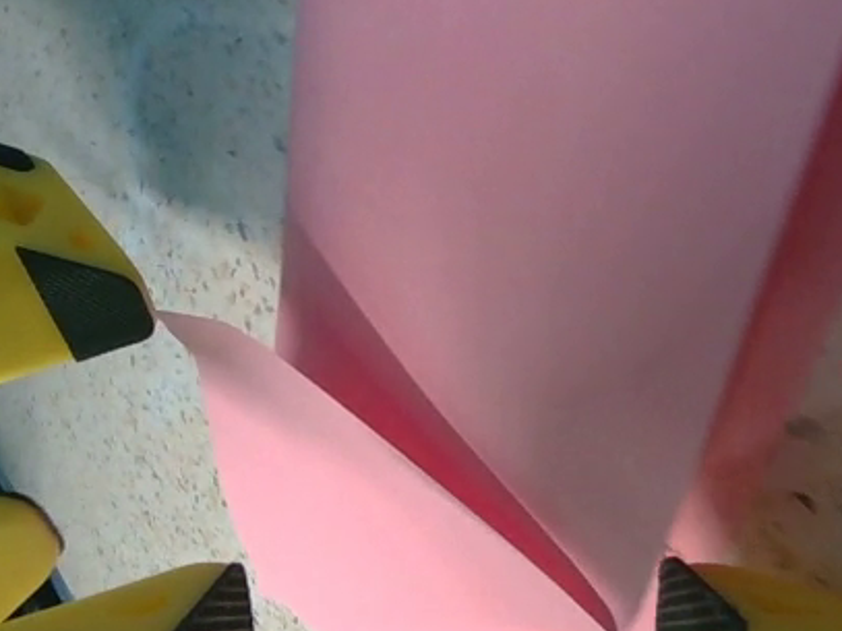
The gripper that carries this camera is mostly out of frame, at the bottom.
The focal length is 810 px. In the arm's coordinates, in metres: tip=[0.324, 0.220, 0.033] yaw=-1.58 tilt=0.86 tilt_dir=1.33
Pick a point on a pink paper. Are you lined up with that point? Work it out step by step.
Pink paper: at (576, 23)
Where the gripper would land, going straight down: (598, 520)
Error right in the image ≈ -0.005 m
Error up in the image ≈ 0.064 m
Image right, in the arm's axes = (cos(yaw), sin(yaw)) = (cos(-1.58), sin(-1.58)) = (-0.009, -1.000)
Image up, in the arm's axes = (-sin(yaw), cos(yaw)) = (1.000, -0.009)
Move = error right × image right + error up × image up = -0.005 × (-0.009, -1.000) + 0.064 × (1.000, -0.009) = (0.064, 0.004) m
New position = tip + move = (0.324, 0.220) + (0.064, 0.004) = (0.388, 0.224) m
Length of the move = √(0.064² + 0.004²) = 0.064 m
Lined up (within 0.02 m)? 0.064 ≥ 0.02, so no
